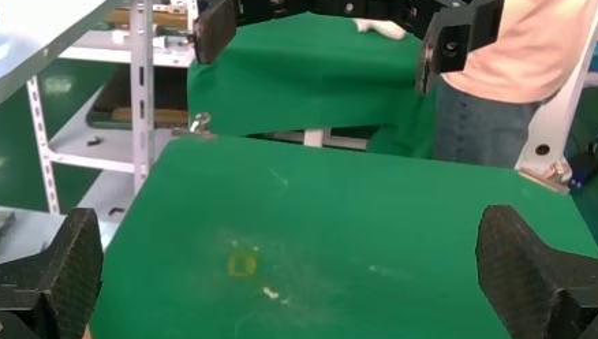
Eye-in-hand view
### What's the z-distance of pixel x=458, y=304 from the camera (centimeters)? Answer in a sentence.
The scene depth at pixel x=458, y=304 is 66.5 centimeters.

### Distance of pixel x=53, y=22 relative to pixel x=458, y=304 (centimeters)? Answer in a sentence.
The 3D distance between pixel x=458, y=304 and pixel x=53, y=22 comes to 50.9 centimeters.

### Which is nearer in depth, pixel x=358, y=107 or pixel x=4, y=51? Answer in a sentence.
Comparing pixel x=358, y=107 and pixel x=4, y=51, the smaller distance from the camera belongs to pixel x=4, y=51.

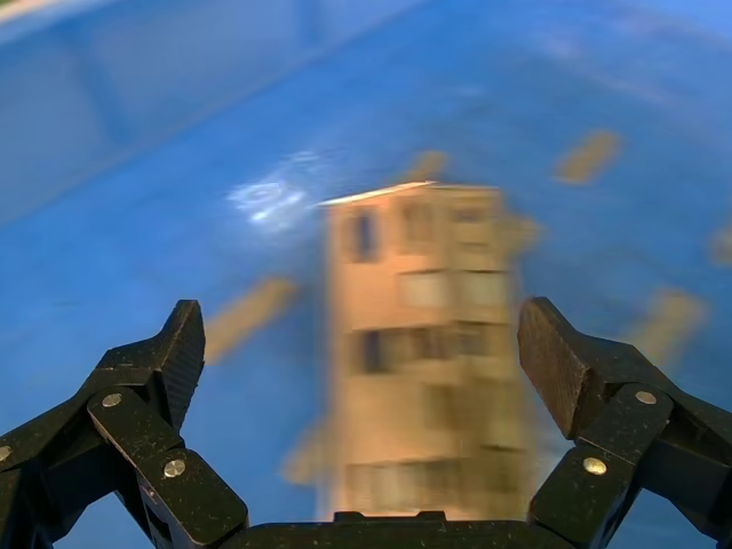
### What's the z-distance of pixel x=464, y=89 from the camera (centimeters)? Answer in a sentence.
The scene depth at pixel x=464, y=89 is 29.7 centimeters.

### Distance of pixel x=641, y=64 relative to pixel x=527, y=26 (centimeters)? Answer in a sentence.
The 3D distance between pixel x=527, y=26 and pixel x=641, y=64 comes to 7.3 centimeters.

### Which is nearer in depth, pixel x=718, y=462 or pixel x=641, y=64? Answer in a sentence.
Comparing pixel x=718, y=462 and pixel x=641, y=64, the smaller distance from the camera belongs to pixel x=718, y=462.

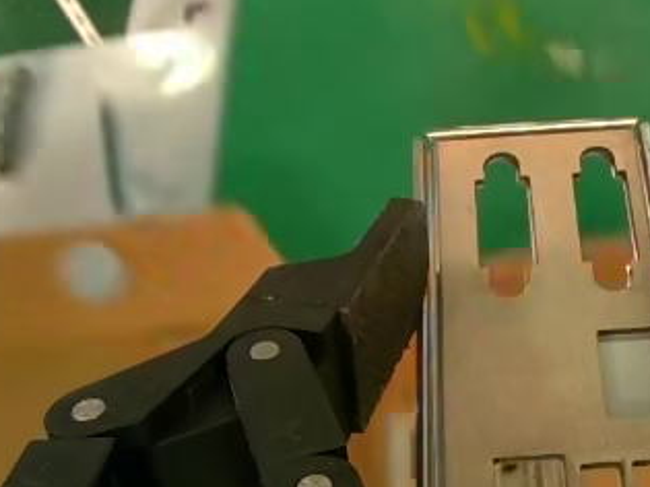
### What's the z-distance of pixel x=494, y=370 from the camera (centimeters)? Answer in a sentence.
The scene depth at pixel x=494, y=370 is 15.3 centimeters.

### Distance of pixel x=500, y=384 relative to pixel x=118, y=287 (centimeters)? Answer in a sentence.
The 3D distance between pixel x=118, y=287 and pixel x=500, y=384 comes to 27.0 centimeters.

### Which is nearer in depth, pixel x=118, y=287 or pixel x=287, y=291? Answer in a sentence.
Comparing pixel x=118, y=287 and pixel x=287, y=291, the smaller distance from the camera belongs to pixel x=287, y=291.

